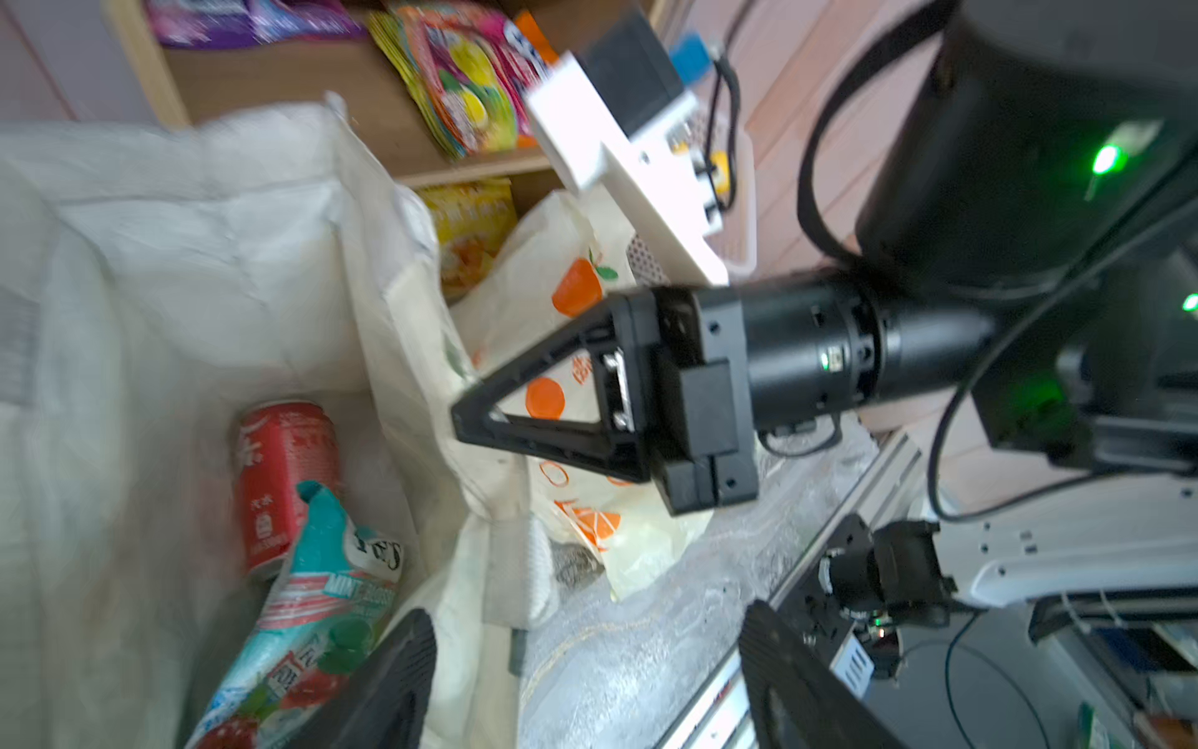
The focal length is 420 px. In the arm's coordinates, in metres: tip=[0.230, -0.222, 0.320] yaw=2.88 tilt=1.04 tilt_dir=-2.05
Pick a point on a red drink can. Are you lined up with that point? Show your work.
Red drink can: at (281, 479)
Spot straight below the gripper: (514, 638)
Offset right in the picture: about -0.135 m
Offset up in the picture: about 0.093 m
Picture right, in the arm's axes = (cos(yaw), sin(yaw)) = (cos(2.88), sin(2.88)) = (-0.966, 0.259)
Picture up, in the arm's axes = (-sin(yaw), cos(yaw)) = (-0.259, -0.966)
Move = offset right * picture right + offset up * picture up = -0.135 * (-0.966, 0.259) + 0.093 * (-0.259, -0.966) = (0.106, -0.125) m
New position = tip + move = (0.230, -0.222) + (0.106, -0.125) = (0.336, -0.347) m
Distance to move = sqrt(0.106^2 + (-0.125)^2) = 0.164 m
Lined up (within 0.02 m)? 0.164 >= 0.02, so no
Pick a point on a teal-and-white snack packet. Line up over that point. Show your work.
Teal-and-white snack packet: at (317, 603)
Spot straight below the gripper: (514, 638)
Offset right in the picture: about -0.086 m
Offset up in the picture: about 0.018 m
Picture right, in the arm's axes = (cos(yaw), sin(yaw)) = (cos(2.88), sin(2.88)) = (-0.966, 0.259)
Picture up, in the arm's axes = (-sin(yaw), cos(yaw)) = (-0.259, -0.966)
Move = offset right * picture right + offset up * picture up = -0.086 * (-0.966, 0.259) + 0.018 * (-0.259, -0.966) = (0.078, -0.040) m
New position = tip + move = (0.230, -0.222) + (0.078, -0.040) = (0.308, -0.262) m
Distance to move = sqrt(0.078^2 + (-0.040)^2) = 0.088 m
Lined up before moving (within 0.02 m)? 0.088 >= 0.02, so no
